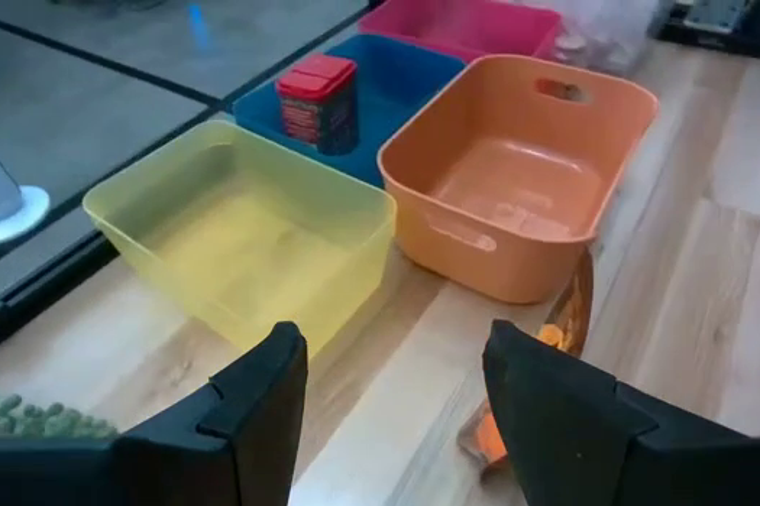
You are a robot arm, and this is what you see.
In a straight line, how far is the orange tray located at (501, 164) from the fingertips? Distance is 35.9 cm.
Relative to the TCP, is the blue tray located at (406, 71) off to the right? yes
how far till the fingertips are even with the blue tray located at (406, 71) 41.1 cm from the fingertips.
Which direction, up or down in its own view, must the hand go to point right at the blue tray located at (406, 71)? Up, as the camera sees it.
